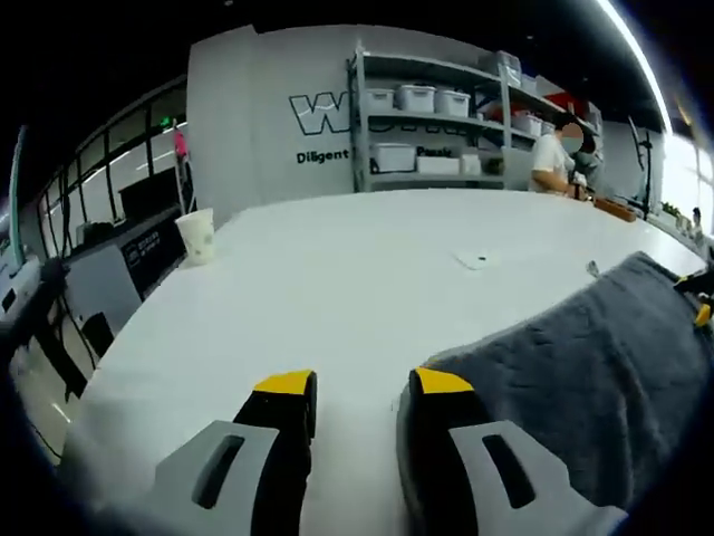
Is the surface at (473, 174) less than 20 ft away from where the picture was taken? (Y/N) Y
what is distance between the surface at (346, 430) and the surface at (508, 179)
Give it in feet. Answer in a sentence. Going straight from the surface at (346, 430) to the surface at (508, 179) covers 6.0 ft.
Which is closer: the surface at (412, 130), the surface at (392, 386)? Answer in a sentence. Comparing the surface at (412, 130) with the surface at (392, 386), the nearer to the camera is the surface at (392, 386).
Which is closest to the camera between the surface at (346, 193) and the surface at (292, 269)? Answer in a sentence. The surface at (346, 193) and the surface at (292, 269) differ in depth, and the closer of them is the surface at (292, 269).
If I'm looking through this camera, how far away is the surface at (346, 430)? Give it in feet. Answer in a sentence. From the lens, the surface at (346, 430) is about 0.4 ft away.
